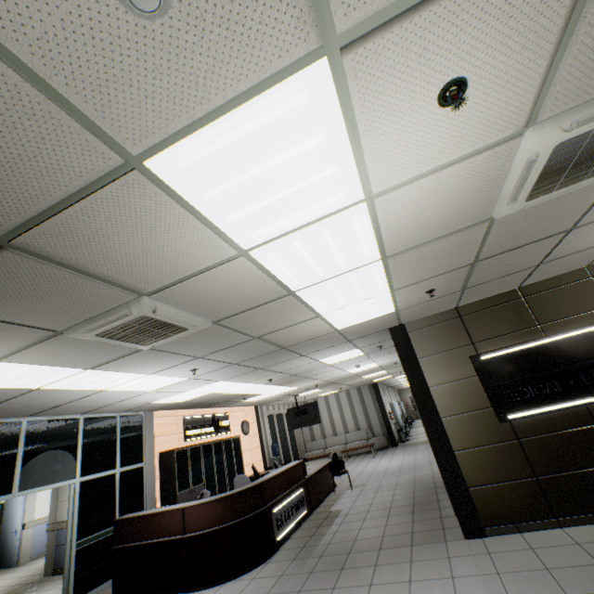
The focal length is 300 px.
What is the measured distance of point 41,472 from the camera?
557cm

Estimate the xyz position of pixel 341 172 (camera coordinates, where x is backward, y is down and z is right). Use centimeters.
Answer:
(-176, -74, 26)

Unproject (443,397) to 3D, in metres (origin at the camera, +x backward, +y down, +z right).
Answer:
(-4.98, 1.69, 2.45)

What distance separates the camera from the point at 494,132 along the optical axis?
5.73 ft

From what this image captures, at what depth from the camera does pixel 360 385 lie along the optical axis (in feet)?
53.6

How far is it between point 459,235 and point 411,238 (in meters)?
0.54

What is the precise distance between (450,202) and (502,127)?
629 mm

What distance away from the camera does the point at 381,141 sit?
64.1 inches

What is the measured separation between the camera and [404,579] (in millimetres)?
3719

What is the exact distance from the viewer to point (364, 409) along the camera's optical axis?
16.5 metres

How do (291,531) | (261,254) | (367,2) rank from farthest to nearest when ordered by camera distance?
(291,531) > (261,254) > (367,2)

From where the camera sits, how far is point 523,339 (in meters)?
4.81

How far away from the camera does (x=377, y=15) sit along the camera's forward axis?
1110mm

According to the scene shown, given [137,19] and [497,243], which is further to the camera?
[497,243]

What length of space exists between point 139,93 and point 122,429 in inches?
326

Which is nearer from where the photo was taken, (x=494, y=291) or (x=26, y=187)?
(x=26, y=187)

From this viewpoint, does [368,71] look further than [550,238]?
No

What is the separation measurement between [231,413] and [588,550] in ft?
33.8

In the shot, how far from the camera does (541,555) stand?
353cm

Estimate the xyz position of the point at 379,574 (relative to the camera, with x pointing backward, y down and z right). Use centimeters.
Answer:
(-396, 371, 109)

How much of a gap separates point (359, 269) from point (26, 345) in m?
3.40

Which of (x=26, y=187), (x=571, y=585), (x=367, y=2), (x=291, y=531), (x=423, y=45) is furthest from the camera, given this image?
(x=291, y=531)

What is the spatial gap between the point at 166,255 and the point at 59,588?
897 cm
